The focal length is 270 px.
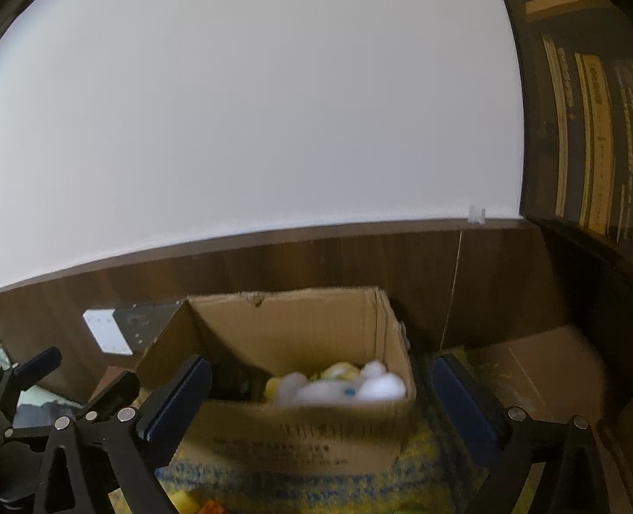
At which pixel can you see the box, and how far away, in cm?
(300,434), 16.4 cm

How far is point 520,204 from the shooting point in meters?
0.32

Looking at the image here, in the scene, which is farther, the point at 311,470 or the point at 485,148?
the point at 485,148

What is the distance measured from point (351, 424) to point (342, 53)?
0.36 meters

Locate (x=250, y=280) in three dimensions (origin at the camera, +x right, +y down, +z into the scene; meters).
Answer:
(-0.078, 0.027, 0.311)

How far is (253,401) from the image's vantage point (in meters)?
0.30

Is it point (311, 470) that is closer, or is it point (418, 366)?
point (311, 470)

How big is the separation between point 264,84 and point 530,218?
0.40 metres

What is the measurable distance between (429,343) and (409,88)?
34.8 centimetres

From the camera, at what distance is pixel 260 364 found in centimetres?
32.8

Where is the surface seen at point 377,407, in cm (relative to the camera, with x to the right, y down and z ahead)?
(3.9, 9.4, 14.8)

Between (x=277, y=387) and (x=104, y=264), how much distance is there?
315mm

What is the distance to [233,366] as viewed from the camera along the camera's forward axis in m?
0.32

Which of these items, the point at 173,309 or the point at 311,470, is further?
the point at 173,309

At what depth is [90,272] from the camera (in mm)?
305

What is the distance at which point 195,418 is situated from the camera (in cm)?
16.9

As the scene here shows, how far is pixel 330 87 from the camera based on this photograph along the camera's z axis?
26.6cm

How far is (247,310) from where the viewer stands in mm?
295
